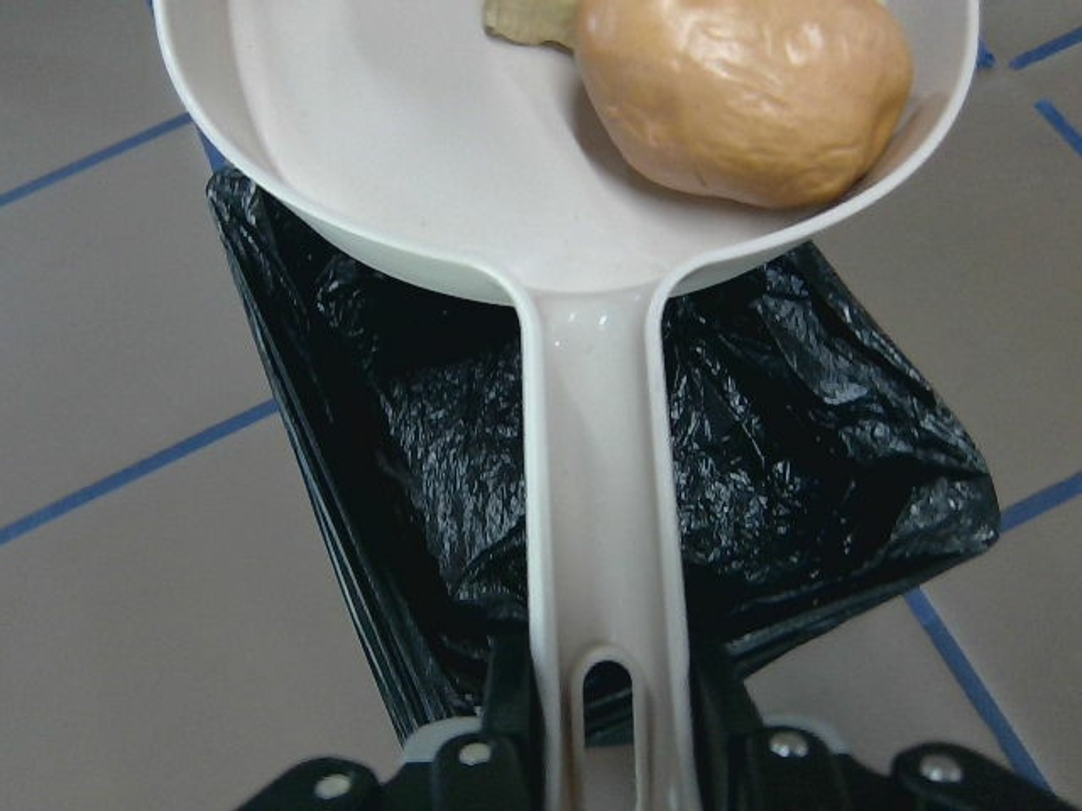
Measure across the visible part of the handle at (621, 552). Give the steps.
Actual size ≈ 2.8 cm
Edges: (528, 559), (678, 549)
Size in the image = √((678 − 528)² + (559 − 549)²) = 150 px
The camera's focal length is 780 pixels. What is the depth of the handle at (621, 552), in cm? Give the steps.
Depth = focal length × actual size ÷ size in the image = 780 × 2.8 ÷ 150 = 14.6 cm
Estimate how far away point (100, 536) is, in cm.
43.3
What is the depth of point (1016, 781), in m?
0.100
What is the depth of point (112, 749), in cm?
39.1
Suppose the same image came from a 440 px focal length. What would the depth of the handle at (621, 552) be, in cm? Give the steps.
Depth = focal length × actual size ÷ size in the image = 440 × 2.8 ÷ 150 = 8.2 cm
